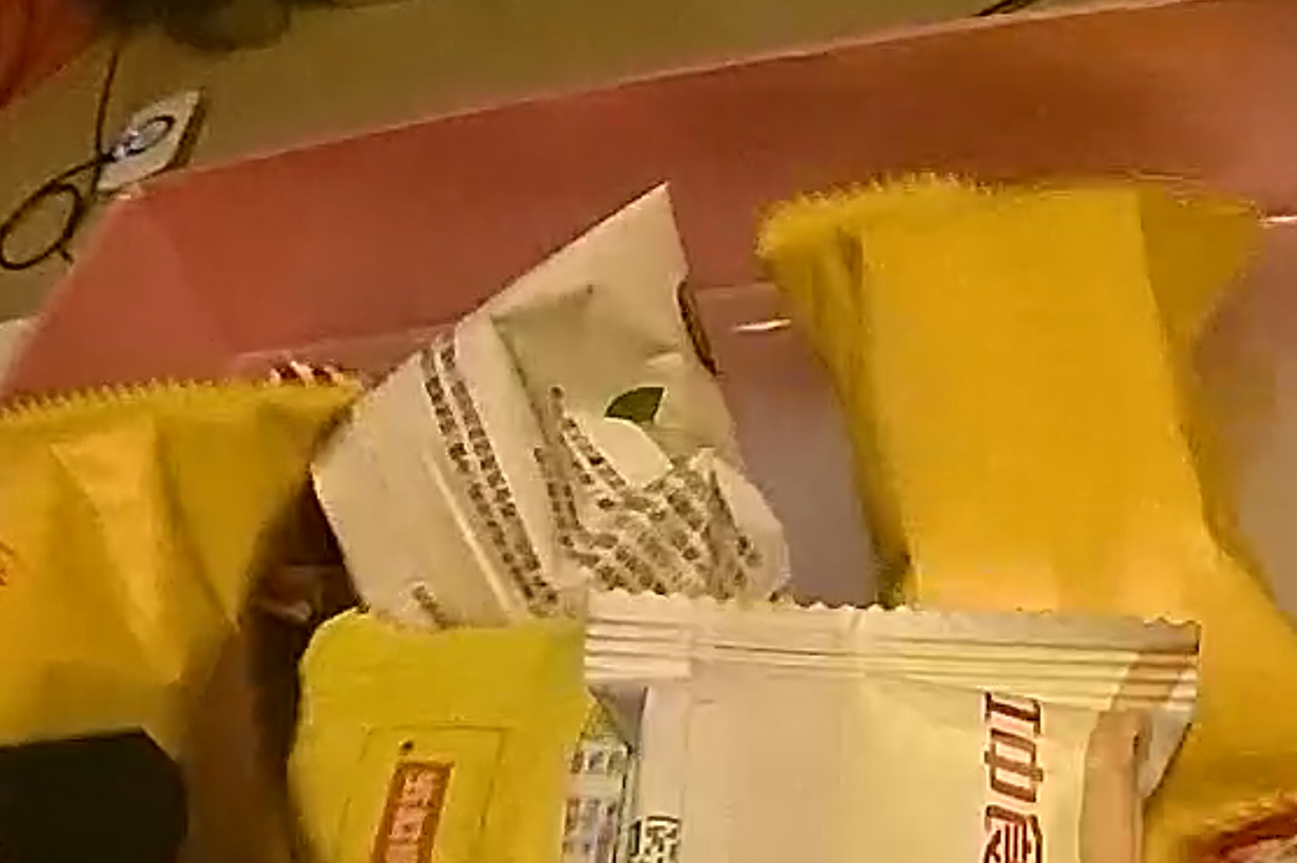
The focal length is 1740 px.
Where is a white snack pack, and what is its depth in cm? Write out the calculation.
Location: (547, 453)
Opposite edges: (329, 520), (719, 389)
Size in the image = sqrt((719 - 329)**2 + (520 - 389)**2) = 411 px
Actual size ~ 5.4 cm
Distance from the camera = focal length * actual size / size in the image = 1740 * 5.4 / 411 = 22.9 cm
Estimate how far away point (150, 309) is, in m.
0.306
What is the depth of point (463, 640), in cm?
19.9
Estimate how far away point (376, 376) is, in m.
0.319
